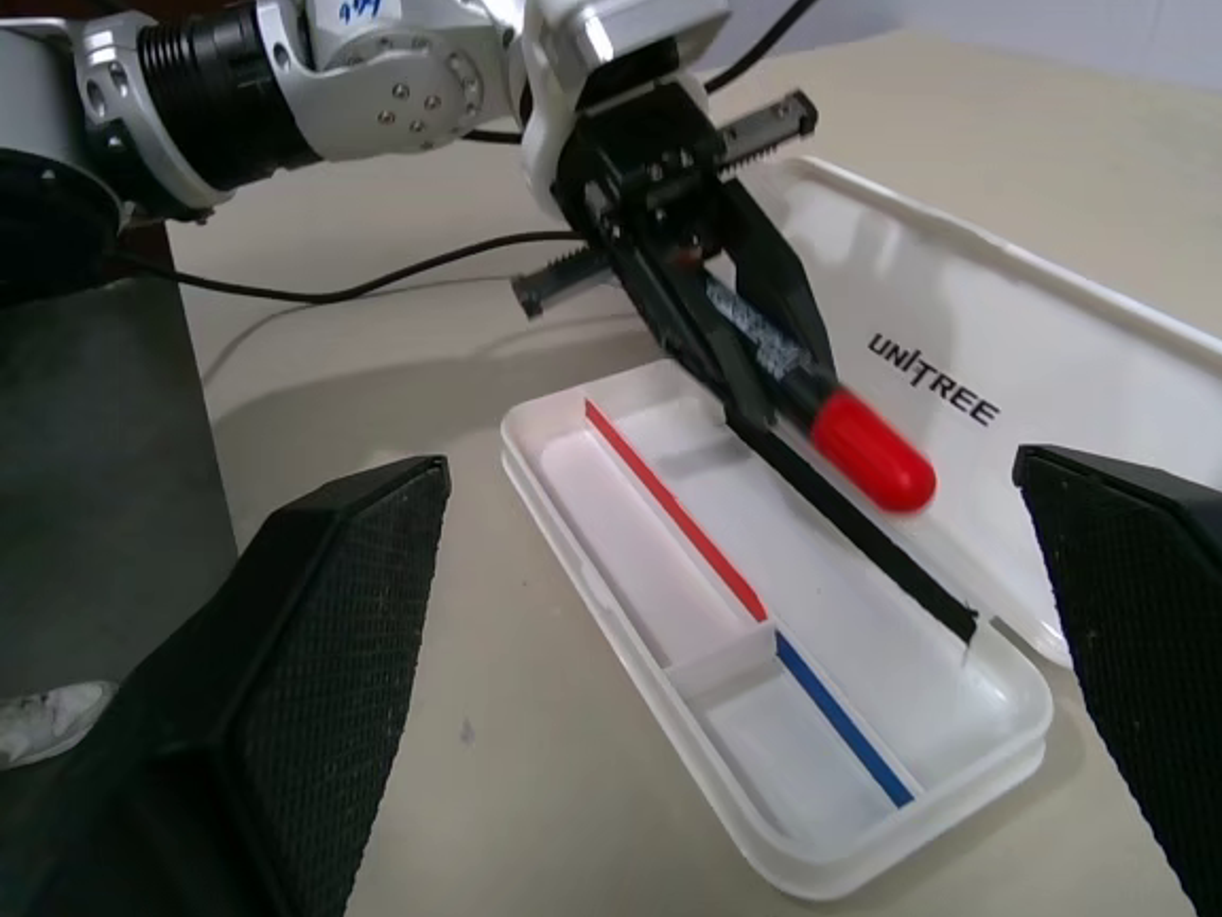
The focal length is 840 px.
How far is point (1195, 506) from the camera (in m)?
0.07
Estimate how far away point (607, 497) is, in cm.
30.7
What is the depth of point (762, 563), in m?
0.27
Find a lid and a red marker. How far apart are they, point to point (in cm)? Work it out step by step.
Lid: at (987, 351), depth: about 25.8 cm
Red marker: at (841, 425), depth: about 23.4 cm
Difference across the image: about 5.5 cm
Depth difference = 25.8 - 23.4 = 2.4 cm
Total distance = sqrt(difference across the image^2 + depth difference^2) = sqrt(5.5^2 + 2.4^2) = 6.0 cm
